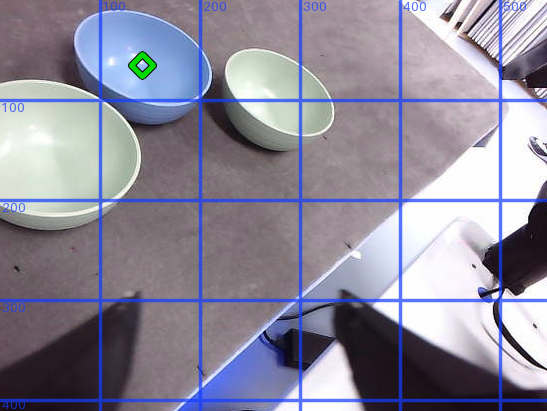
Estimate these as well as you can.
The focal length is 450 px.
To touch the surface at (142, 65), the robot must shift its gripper 10.9 centimeters left, 5.3 centimeters up and 42.0 centimeters forward.
